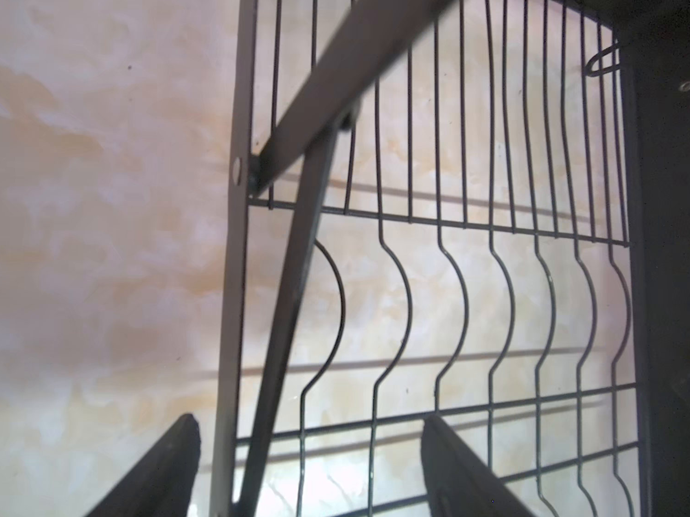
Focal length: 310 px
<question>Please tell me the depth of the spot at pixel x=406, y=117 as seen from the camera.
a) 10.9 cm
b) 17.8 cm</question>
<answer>b) 17.8 cm</answer>
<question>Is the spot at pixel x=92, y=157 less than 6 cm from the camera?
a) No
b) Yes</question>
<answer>a) No</answer>
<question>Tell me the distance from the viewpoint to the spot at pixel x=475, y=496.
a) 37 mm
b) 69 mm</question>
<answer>b) 69 mm</answer>
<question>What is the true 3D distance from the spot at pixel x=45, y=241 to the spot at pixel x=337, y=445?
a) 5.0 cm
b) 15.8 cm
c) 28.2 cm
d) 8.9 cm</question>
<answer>b) 15.8 cm</answer>
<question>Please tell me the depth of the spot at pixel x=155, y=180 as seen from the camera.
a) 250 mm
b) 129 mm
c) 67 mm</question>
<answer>b) 129 mm</answer>
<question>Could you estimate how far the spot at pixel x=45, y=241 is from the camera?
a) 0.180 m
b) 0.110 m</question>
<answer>b) 0.110 m</answer>
